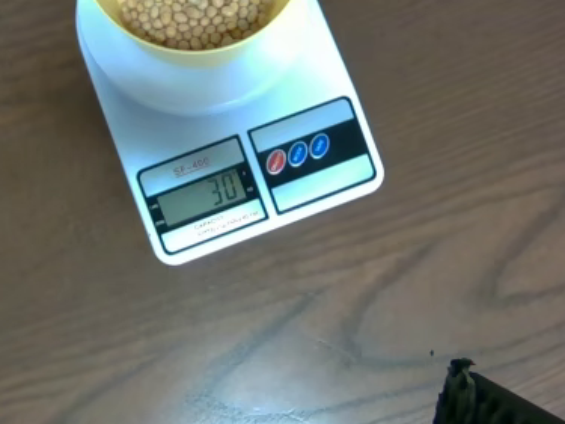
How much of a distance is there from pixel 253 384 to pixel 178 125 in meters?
0.168

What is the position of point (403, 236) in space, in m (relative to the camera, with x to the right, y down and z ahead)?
(0.077, 0.016, 0.334)

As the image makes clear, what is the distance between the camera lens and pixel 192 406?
0.300 metres

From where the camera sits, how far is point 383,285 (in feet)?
1.074

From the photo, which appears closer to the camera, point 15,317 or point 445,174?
point 15,317

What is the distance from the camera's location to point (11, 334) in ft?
0.949

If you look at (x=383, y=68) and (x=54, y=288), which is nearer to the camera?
(x=54, y=288)

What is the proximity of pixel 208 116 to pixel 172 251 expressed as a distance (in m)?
0.086

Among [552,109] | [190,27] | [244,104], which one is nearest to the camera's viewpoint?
[190,27]

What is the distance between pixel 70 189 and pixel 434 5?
0.913 feet

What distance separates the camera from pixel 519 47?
0.363 m

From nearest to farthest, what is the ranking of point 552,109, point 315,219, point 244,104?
1. point 244,104
2. point 315,219
3. point 552,109

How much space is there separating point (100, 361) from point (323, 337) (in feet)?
0.469

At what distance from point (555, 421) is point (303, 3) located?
0.283 meters

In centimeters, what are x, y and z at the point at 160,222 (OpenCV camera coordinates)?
(-7.5, 0.6, 29.4)

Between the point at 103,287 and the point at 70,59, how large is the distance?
15.6 cm

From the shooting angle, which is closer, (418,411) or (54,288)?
(54,288)

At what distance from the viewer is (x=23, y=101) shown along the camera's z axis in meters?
0.310

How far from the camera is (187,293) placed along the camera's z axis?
1.013ft

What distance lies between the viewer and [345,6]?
0.349 m

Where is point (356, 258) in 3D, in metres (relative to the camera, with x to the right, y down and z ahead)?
(0.046, 0.030, 0.327)

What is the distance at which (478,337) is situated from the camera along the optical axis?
1.089ft

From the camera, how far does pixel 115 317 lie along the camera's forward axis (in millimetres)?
300
